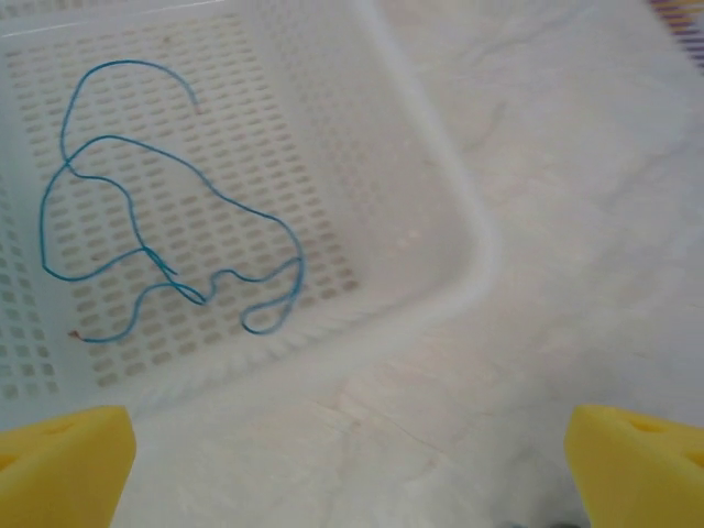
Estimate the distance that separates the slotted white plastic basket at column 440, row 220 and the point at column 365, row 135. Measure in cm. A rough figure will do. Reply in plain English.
Measured point to point, the slotted white plastic basket at column 440, row 220 and the point at column 365, row 135 are 8 centimetres apart.

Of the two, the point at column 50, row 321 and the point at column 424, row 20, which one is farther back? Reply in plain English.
Of the pair the point at column 50, row 321 and the point at column 424, row 20, the one farther out is the point at column 424, row 20.

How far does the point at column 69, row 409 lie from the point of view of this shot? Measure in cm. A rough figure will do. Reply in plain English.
The point at column 69, row 409 appears at a camera distance of 24 centimetres.

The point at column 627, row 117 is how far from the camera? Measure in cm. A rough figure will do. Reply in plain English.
The distance between the lens and the point at column 627, row 117 is 41 centimetres.

